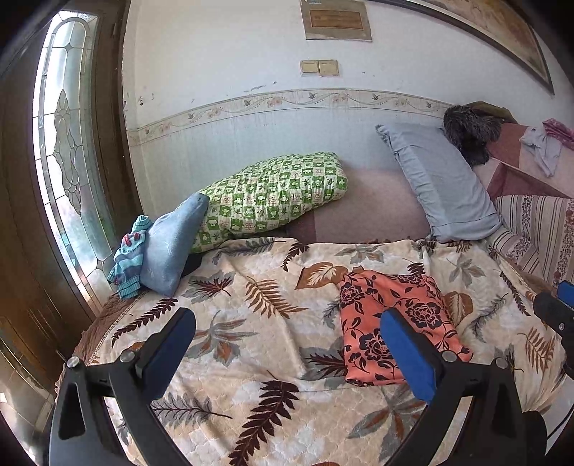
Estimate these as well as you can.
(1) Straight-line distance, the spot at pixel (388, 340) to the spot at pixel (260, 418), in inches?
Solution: 11 inches
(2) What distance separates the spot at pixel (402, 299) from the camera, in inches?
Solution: 16 inches
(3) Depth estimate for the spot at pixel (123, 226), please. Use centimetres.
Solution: 93 centimetres
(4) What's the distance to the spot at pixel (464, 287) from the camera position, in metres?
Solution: 0.47 metres
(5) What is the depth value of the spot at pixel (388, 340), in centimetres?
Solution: 10 centimetres
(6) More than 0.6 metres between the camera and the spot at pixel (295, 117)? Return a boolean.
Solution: True
